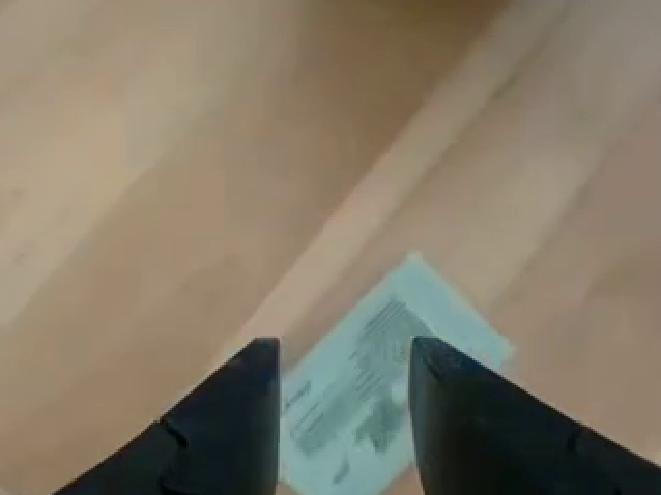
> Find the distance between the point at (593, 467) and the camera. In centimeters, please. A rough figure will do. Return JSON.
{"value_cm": 7}
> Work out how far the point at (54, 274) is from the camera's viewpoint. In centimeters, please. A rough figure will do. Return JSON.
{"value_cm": 17}
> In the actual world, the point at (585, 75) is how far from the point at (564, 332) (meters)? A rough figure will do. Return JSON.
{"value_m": 0.07}
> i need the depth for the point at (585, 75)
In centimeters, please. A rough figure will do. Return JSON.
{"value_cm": 19}
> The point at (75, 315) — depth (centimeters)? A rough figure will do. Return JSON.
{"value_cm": 16}
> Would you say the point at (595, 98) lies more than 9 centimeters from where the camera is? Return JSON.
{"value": true}
